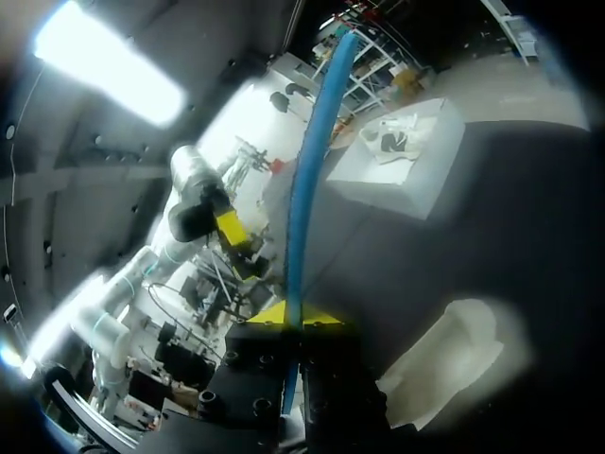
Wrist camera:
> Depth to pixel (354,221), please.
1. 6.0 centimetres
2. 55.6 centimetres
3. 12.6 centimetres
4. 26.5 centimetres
2
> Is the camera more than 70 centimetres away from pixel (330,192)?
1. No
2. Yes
2
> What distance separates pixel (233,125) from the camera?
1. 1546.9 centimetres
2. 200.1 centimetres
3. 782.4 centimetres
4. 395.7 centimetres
4
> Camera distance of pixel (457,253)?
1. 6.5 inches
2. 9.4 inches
2
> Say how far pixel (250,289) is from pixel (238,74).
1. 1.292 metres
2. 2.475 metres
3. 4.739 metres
3
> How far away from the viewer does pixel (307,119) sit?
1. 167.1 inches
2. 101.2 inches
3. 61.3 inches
1
